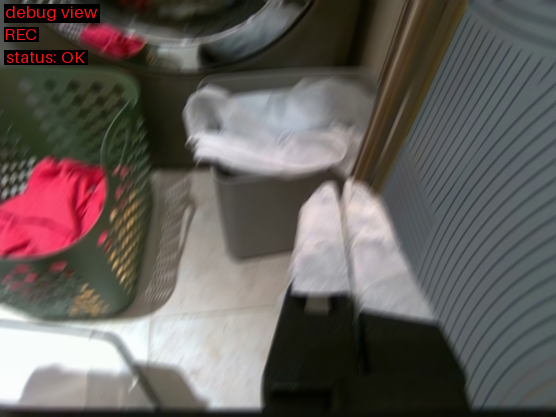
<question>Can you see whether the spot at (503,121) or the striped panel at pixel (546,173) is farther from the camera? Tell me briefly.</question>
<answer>The spot at (503,121) sits farther back.</answer>
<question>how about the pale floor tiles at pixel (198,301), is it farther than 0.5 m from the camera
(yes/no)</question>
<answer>Yes</answer>
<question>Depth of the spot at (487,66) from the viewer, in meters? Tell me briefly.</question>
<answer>Roughly 0.30 m.</answer>
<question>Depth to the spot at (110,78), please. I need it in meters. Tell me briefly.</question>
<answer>I'd say 0.70 m.</answer>
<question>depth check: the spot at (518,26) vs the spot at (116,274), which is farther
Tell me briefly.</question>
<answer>I think the spot at (116,274).</answer>
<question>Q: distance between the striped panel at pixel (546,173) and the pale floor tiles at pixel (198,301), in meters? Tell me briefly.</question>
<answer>Straight line: 0.66 m.</answer>
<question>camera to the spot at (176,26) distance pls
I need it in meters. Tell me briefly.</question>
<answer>It's roughly 0.66 m from the lens.</answer>
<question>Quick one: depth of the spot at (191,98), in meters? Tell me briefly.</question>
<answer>That's 0.61 m.</answer>
